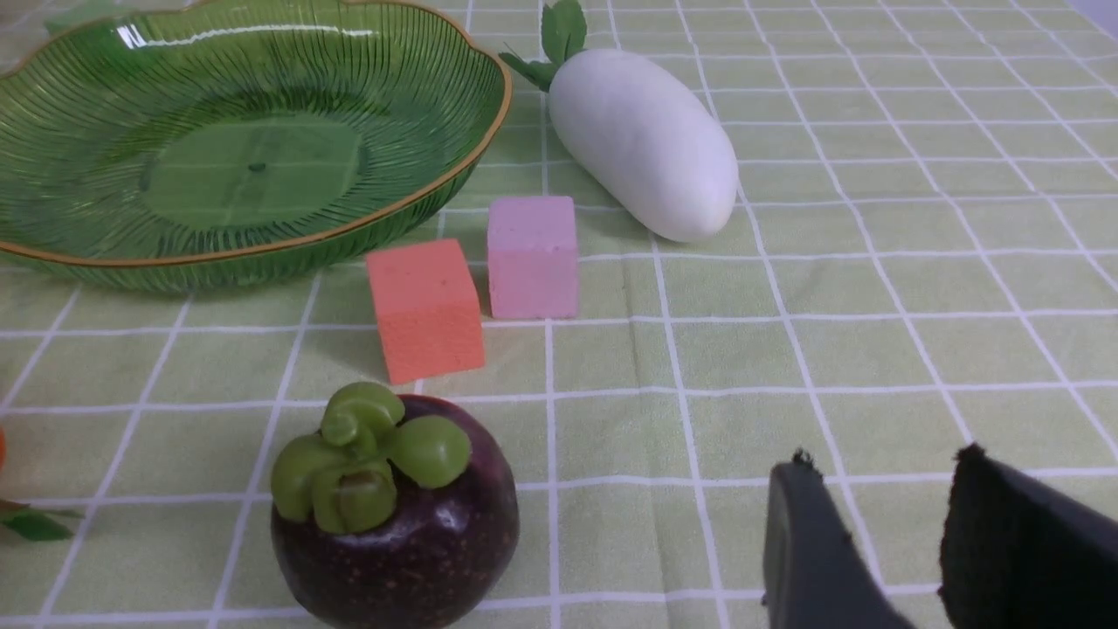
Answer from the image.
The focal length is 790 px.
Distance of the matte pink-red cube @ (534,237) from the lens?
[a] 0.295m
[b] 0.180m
a
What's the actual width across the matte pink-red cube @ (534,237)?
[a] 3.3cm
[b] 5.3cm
a
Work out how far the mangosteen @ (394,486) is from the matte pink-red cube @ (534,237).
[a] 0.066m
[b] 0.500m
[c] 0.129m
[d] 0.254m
c
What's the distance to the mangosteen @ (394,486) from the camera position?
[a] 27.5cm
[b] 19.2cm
b
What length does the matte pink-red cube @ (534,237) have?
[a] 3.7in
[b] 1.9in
b
